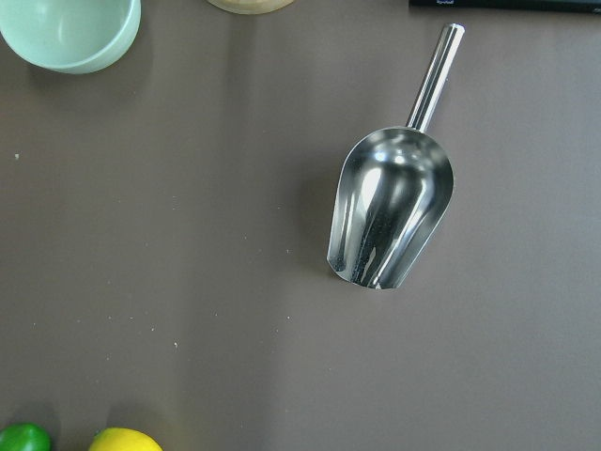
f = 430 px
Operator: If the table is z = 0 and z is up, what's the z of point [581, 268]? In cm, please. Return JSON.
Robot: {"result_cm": 0.0}
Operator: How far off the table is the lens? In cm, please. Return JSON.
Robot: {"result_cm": 42.3}
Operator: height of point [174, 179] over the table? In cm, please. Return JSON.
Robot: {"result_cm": 0.0}
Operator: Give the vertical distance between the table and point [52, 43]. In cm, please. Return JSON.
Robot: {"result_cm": 1.9}
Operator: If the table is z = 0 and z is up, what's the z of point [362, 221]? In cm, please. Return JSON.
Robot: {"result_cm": 2.3}
